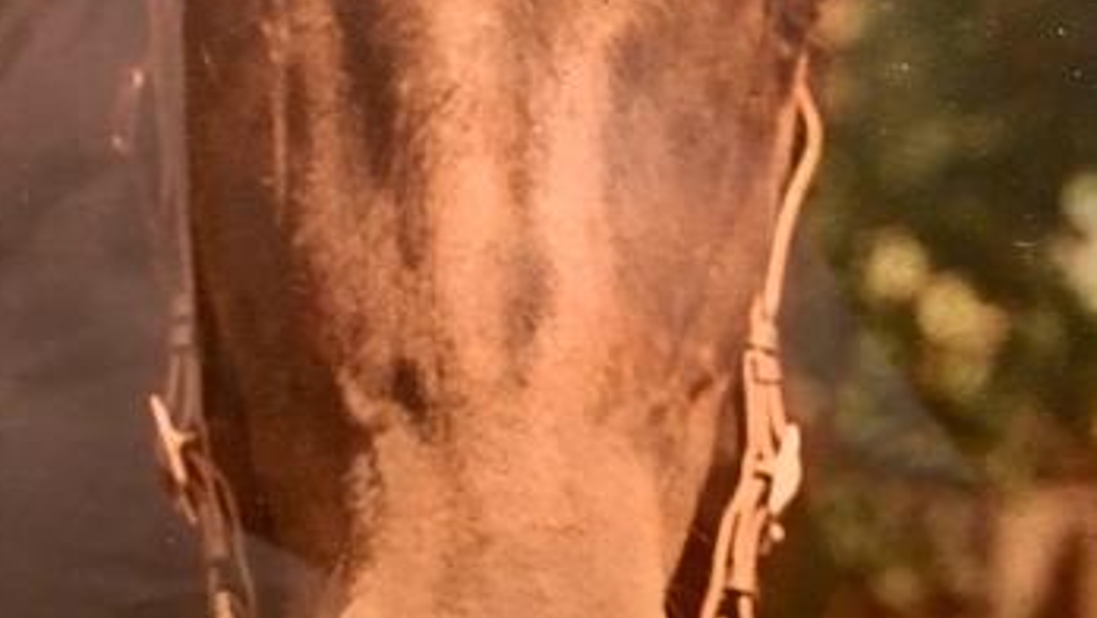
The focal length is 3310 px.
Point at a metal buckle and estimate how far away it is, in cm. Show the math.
Location: (174, 458)
Edges: (159, 398), (193, 524)
Span in pixels = sqrt((193 - 159)^2 + (524 - 398)^2) = 131 px
Physical span ≈ 5.4 cm
Depth = focal length * physical span / span in pixels = 3310 * 5.4 / 131 = 136.4 cm
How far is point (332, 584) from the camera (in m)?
1.345
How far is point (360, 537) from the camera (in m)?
1.335
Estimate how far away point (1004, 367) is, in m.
1.396
